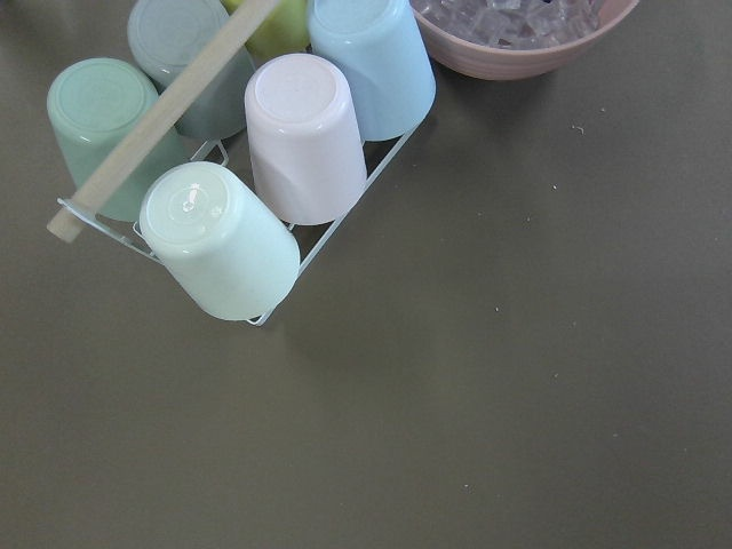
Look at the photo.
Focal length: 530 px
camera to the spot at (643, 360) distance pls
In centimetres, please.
40.3 centimetres.
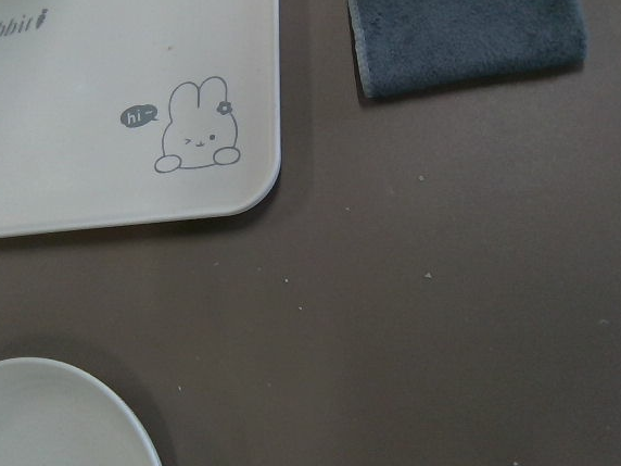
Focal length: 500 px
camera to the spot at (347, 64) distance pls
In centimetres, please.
31.3 centimetres.
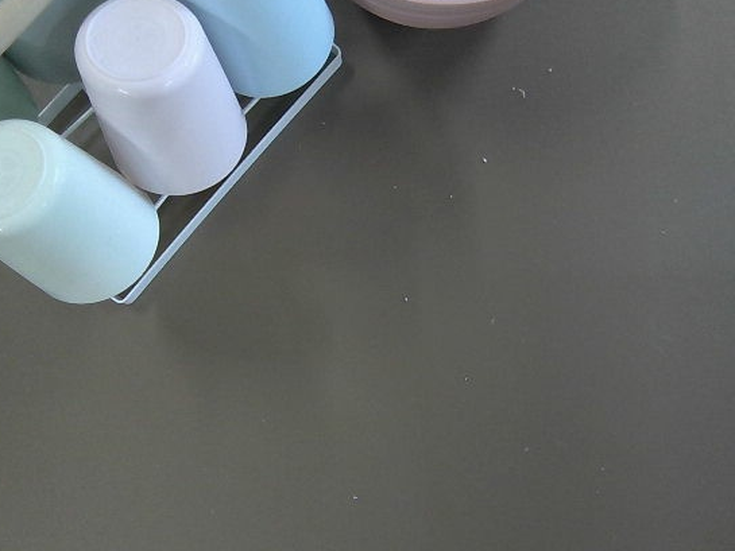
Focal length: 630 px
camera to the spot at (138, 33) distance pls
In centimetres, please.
27.7 centimetres.
